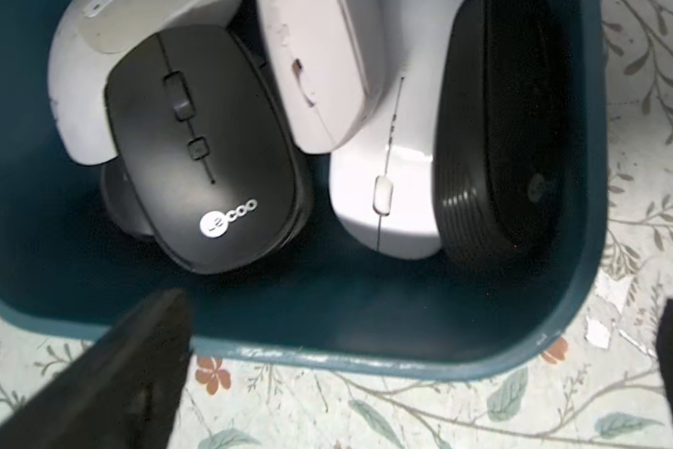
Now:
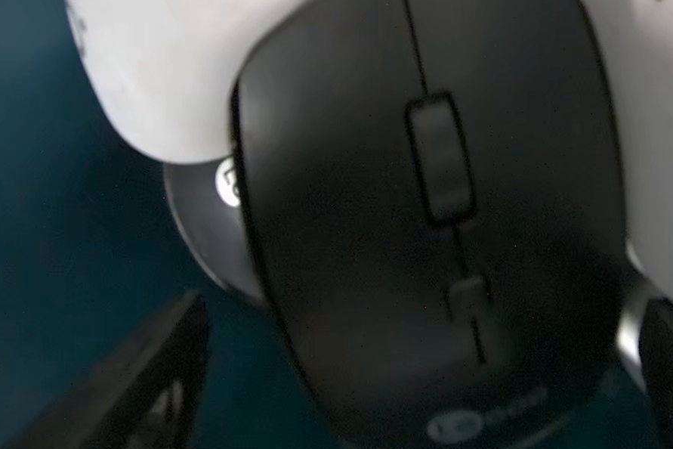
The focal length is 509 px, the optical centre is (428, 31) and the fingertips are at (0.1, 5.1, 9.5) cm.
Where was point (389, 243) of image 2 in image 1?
[163, 133]
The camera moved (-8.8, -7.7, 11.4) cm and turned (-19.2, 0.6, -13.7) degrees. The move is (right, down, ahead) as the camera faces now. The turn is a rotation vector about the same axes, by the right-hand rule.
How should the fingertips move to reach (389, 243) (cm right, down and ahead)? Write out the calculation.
Same point in image 1: (163, 133)
Lens distortion: small
Corrected for the turn = (163, 133) rotated by (19.2, -0.6, 13.7) degrees = (157, -105)
Parallax in y = -105 - 243 = -348 px
Pixels from centre = -105 - 31 = -136 px
Depth = (focal length * move down - pixels from centre * move ahead) / parallax = (509 * (-7.7) - (-136) * 11.4) / (-348) = (-3919.3 - (-1550.4)) / (-348) = -2368.9 / (-348) = 6.8 cm
Right of the camera ≈ -0.5 cm
Down from the camera ≈ 2.6 cm
Offset = (right, down, depth) - fingertips = (-0.5, 2.6, 6.8) - (0.1, 5.1, 9.5) = (-0.6, -2.5, -2.7) cm
Is that point where the fingertips would close? no
